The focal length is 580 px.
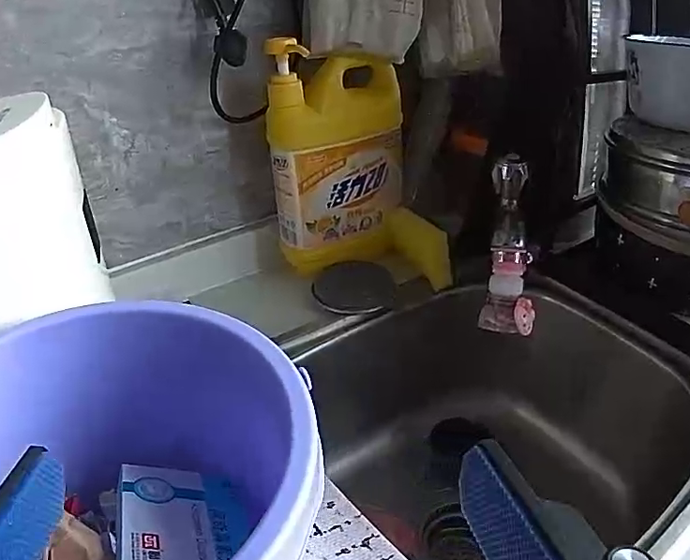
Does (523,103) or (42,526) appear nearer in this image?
(42,526)

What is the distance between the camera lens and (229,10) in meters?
0.489

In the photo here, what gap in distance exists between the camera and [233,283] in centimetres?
60.7

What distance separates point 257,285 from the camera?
60.3 cm

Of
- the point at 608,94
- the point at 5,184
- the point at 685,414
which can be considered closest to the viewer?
the point at 5,184

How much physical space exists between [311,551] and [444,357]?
312 mm

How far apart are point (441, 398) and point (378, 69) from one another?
1.139 feet

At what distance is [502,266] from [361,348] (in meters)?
0.161

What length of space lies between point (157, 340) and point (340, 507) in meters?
0.175

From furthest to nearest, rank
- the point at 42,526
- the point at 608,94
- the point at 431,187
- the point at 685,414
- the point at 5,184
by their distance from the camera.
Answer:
the point at 431,187 > the point at 608,94 > the point at 685,414 > the point at 5,184 > the point at 42,526

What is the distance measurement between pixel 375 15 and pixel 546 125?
219 millimetres

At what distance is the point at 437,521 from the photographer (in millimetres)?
509

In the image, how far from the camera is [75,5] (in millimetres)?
423

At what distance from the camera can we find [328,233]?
58.2cm

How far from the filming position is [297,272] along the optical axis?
61.4 cm

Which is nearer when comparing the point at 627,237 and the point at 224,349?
the point at 224,349

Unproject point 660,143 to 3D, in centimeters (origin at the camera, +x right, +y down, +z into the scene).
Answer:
(30.0, -12.6, 47.3)

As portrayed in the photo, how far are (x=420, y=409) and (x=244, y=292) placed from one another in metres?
0.223

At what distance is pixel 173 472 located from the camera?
290 mm

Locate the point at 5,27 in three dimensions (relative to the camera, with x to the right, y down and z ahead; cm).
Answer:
(-28.1, -22.0, 39.4)

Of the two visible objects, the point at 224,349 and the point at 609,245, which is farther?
the point at 609,245

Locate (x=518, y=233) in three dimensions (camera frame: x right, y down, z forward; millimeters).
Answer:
(145, -38, 463)

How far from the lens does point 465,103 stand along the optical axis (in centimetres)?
64.5
